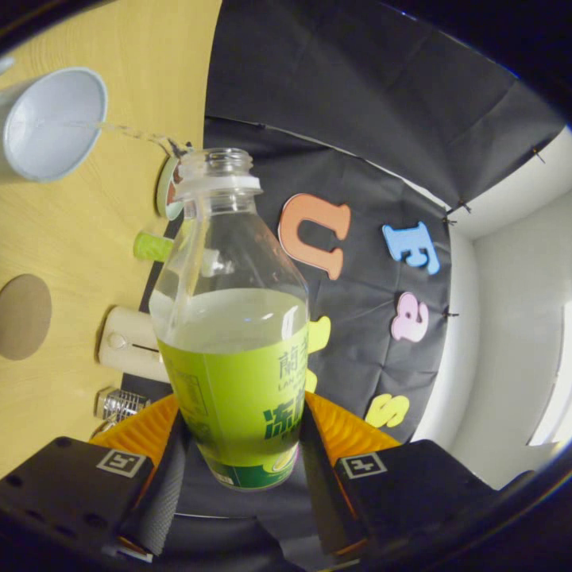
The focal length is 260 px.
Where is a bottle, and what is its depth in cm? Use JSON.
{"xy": [229, 303], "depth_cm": 8.4}
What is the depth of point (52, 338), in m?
0.253
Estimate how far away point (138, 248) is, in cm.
50.6
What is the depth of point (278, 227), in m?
0.832
